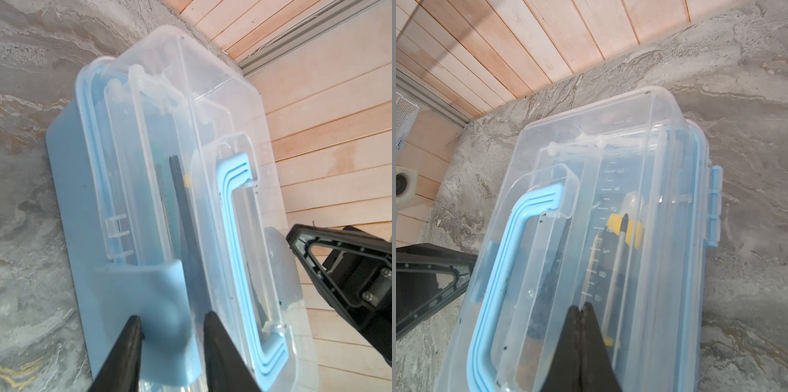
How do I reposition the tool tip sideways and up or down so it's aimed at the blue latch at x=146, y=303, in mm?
Left: 10 millimetres / up: 7 millimetres.
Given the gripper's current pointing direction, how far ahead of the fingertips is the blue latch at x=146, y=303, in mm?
5 millimetres.
